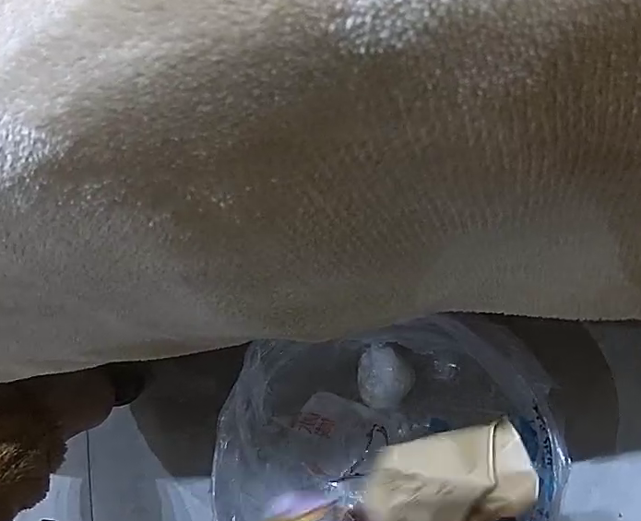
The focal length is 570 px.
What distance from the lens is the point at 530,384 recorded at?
0.32 meters

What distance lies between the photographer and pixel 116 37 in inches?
2.84

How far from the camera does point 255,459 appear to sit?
15.93 inches

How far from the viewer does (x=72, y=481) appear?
61.3cm

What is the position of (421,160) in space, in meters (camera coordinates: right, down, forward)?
(0.016, -0.016, 0.090)

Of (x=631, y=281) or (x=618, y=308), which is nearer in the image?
(x=631, y=281)

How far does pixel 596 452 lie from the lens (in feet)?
1.38

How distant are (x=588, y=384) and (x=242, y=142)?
0.44 meters

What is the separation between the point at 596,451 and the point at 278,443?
27.1 cm

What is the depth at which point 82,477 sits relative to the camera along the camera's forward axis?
1.997ft

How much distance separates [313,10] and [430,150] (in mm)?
31

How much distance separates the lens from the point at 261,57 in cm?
7.2

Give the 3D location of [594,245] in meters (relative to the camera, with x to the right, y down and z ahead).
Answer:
(0.061, -0.006, 0.116)

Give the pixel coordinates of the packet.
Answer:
(451, 486)

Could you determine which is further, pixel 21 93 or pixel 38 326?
pixel 38 326

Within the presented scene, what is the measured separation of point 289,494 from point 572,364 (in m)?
0.27

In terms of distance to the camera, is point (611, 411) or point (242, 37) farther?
point (611, 411)

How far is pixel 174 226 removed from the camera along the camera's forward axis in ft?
0.35
